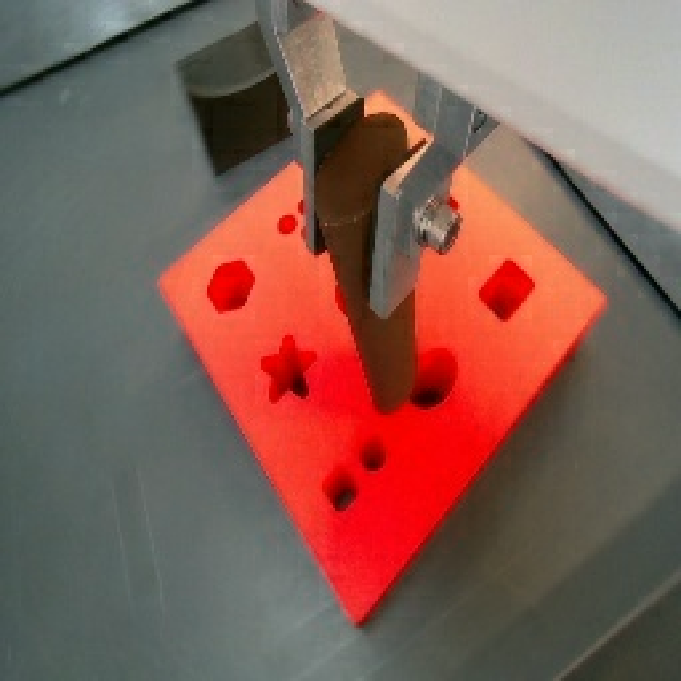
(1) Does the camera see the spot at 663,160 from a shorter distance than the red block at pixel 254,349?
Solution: yep
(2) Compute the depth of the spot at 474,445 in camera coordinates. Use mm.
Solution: Around 250 millimeters.
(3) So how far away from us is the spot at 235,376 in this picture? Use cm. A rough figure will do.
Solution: The spot at 235,376 sits about 28 centimeters away.
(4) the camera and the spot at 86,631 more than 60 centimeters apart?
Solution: nope
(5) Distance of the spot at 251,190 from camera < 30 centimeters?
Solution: nope
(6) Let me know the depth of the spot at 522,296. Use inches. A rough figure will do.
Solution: About 12 inches from the camera.
